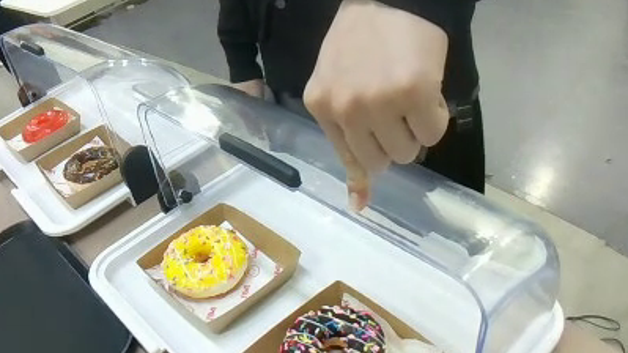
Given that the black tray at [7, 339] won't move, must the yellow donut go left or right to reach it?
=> left
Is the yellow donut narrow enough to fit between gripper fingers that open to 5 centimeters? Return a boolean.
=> false
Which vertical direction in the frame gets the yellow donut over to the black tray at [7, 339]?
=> down
